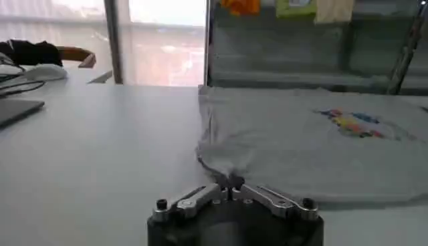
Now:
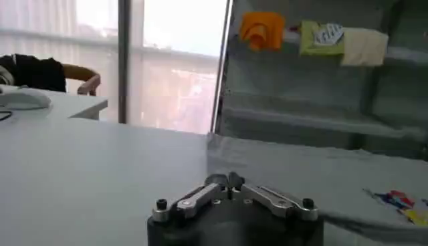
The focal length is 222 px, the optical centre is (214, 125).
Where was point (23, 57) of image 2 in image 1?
[19, 42]
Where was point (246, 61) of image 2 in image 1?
[230, 28]
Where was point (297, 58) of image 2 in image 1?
[276, 20]
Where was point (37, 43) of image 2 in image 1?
[25, 27]
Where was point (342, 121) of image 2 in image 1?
[318, 75]
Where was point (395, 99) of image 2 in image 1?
[369, 52]
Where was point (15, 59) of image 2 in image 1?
[12, 45]
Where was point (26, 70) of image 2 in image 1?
[23, 54]
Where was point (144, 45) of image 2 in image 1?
[132, 20]
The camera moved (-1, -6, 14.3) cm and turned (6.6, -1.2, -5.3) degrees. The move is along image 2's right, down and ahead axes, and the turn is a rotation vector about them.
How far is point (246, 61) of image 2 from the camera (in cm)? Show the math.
Same point in image 1: (230, 28)
Lens distortion: small
With the camera's turn undone = (230, 28) rotated by (-6.6, 1.2, 5.3) degrees = (241, 59)
Shift in x = 241 - 246 = -5 px, too small to triangulate
Depth: about 132.5 cm
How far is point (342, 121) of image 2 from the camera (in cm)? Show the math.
Same point in image 1: (318, 75)
Lens distortion: small
With the camera's turn undone = (318, 75) rotated by (-6.6, 1.2, 5.3) degrees = (325, 111)
Shift in x = 325 - 342 = -17 px
Pixels from centre = 325 - 214 = 111 px
Depth = (focal length * move right - pixels from centre * move ahead) / shift = (222 * (-1) - 111 * 14.3) / (-17) = (-222 - 1587.3) / (-17) = -1809.3 / (-17) = 106.4 cm
